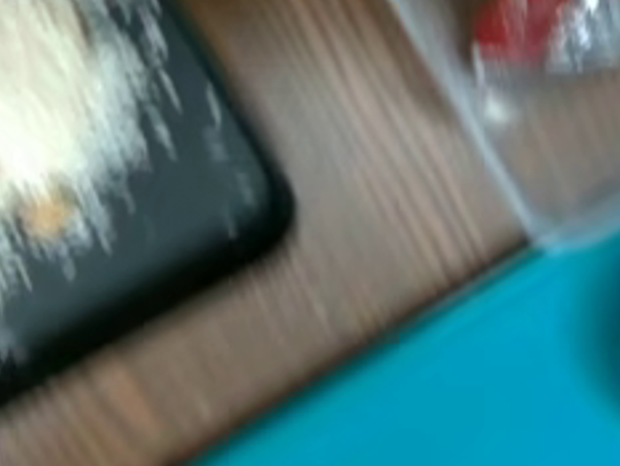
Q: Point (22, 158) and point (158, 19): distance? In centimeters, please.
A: Just about 7.3 cm.
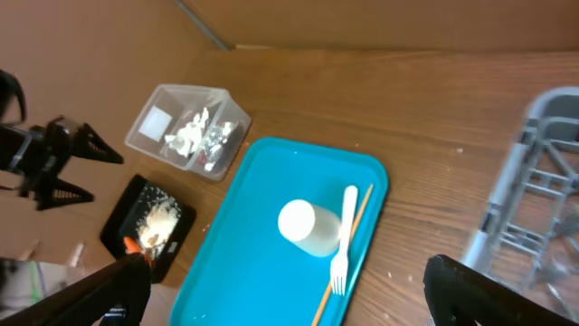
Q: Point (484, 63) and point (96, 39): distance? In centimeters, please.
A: Just about 85.6 cm.
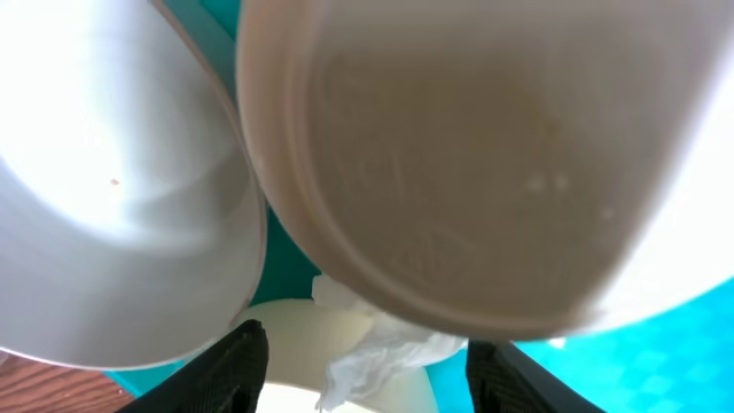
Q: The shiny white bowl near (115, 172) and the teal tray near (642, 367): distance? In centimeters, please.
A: Just about 22.2 cm.
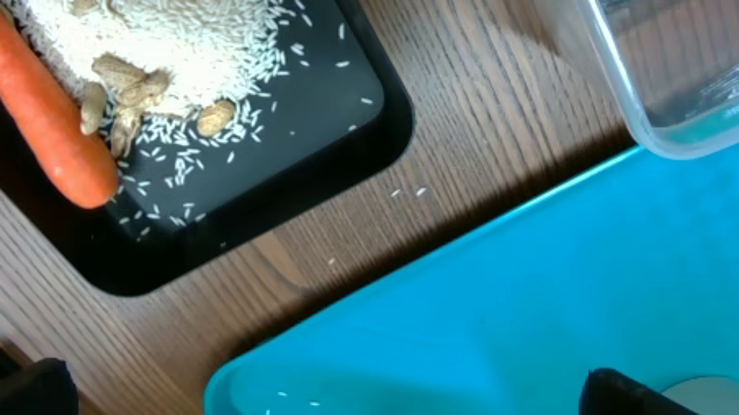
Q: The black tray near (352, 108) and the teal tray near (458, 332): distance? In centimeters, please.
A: Just about 15.8 cm.
